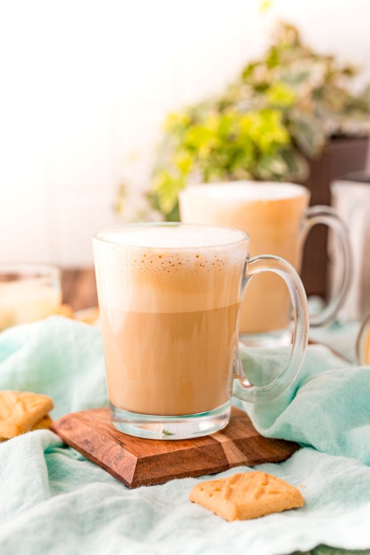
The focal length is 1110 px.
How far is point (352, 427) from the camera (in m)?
0.611
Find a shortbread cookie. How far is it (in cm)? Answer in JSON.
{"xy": [246, 496], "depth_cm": 53.6}
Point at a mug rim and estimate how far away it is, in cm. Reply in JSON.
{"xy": [168, 225], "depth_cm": 64.4}
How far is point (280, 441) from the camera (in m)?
0.612
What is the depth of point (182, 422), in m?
0.600
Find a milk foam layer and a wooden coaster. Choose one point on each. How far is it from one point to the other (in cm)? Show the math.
Milk foam layer: at (170, 268), depth ≈ 57.3 cm
Wooden coaster: at (167, 453), depth ≈ 57.9 cm
Difference in the image plane ≈ 9.7 cm
Depth difference = 57.9 − 57.3 = 0.6 cm
Total distance = √(difference in the image plane² + depth difference²) = √(9.7² + 0.6²) = 9.7 cm
